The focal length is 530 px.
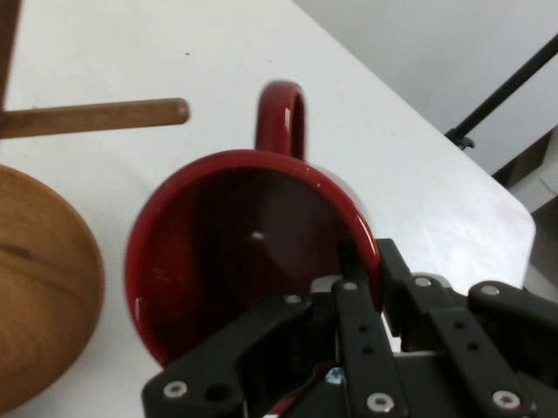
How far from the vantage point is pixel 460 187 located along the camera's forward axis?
57.4 cm

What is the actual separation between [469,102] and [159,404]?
1017 mm

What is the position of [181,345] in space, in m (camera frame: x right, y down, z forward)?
(-0.038, 0.054, 0.207)

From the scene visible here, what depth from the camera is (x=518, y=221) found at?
23.38 inches

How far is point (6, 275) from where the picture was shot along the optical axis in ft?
0.89

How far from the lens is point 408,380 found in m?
0.11

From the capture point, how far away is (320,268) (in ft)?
0.80

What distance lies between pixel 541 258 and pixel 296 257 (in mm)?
1289

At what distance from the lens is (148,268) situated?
203mm

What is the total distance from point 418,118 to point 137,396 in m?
0.45

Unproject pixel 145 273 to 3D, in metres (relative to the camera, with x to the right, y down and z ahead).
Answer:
(-0.051, 0.025, 0.201)

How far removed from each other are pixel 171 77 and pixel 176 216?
0.26m

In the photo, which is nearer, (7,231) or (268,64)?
(7,231)

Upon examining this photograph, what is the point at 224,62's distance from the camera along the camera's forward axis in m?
0.49

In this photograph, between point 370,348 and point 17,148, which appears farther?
point 17,148

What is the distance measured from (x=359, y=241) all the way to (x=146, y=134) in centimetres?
26.1

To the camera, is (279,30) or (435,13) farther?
(435,13)

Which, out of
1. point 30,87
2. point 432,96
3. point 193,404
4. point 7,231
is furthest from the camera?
point 432,96

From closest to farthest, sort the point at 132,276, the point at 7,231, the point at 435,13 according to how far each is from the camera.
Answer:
the point at 132,276
the point at 7,231
the point at 435,13

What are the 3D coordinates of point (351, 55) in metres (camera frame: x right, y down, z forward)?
(0.084, -0.178, 0.613)

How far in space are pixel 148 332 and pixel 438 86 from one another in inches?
37.03

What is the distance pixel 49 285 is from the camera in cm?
27.8

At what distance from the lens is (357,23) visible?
1000 mm
